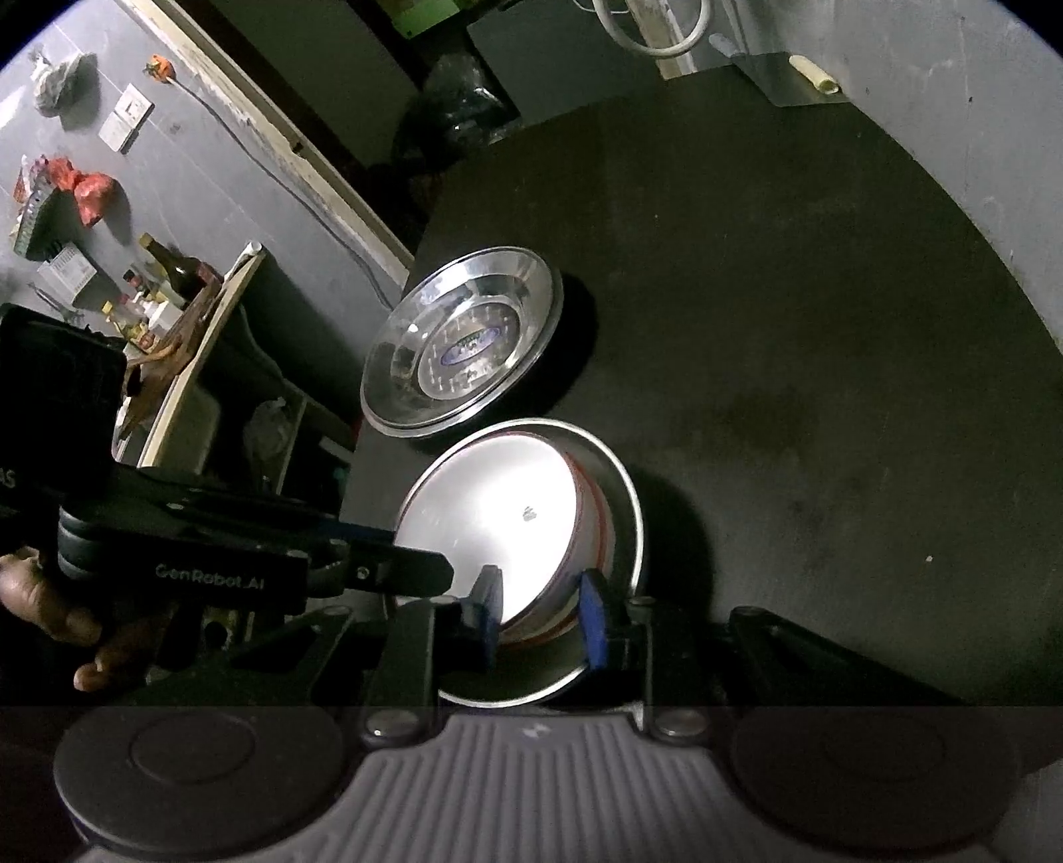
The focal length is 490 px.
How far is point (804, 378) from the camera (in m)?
0.226
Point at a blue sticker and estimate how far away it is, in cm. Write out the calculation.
Location: (482, 340)
Edges: (440, 363), (500, 328)
Size in the image = √((500 − 440)² + (363 − 328)²) = 69 px
Physical size ≈ 5.2 cm
Distance = focal length × physical size ÷ size in the image = 490 × 5.2 ÷ 69 = 36.9 cm
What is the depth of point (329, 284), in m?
1.074
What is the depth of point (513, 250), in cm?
33.9
